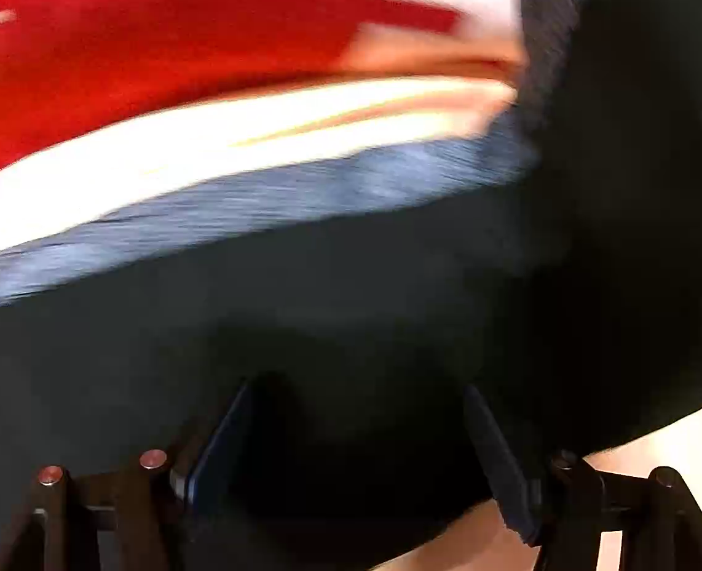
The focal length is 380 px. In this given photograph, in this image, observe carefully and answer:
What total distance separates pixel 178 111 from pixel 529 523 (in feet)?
0.85

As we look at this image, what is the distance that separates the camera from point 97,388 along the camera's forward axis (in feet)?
0.47

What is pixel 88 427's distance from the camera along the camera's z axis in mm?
134

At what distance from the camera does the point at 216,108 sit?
206 mm

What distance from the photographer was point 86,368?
0.475 feet

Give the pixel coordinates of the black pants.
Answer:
(330,306)

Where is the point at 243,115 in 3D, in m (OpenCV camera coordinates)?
(-0.065, -0.102, 0.206)

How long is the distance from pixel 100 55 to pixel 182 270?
0.14 meters

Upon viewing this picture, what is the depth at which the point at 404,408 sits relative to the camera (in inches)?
5.91

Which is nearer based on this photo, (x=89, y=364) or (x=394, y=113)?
(x=89, y=364)

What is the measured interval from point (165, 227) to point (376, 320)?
0.350 feet

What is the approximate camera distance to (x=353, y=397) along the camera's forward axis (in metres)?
0.15

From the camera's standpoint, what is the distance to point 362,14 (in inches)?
6.86

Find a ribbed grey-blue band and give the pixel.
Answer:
[207,215]

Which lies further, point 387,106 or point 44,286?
point 387,106

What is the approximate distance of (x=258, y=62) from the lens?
0.19 m

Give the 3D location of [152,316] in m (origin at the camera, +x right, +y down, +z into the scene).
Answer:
(-0.091, 0.014, 0.156)
